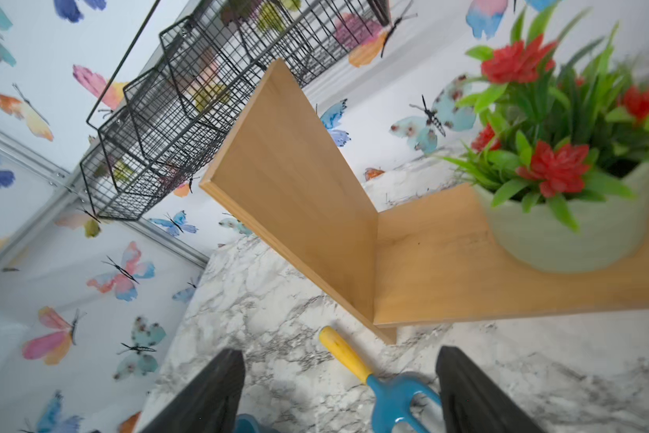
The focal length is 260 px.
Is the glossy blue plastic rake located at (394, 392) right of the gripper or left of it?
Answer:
right
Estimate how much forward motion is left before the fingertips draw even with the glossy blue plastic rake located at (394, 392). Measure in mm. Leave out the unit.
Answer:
120
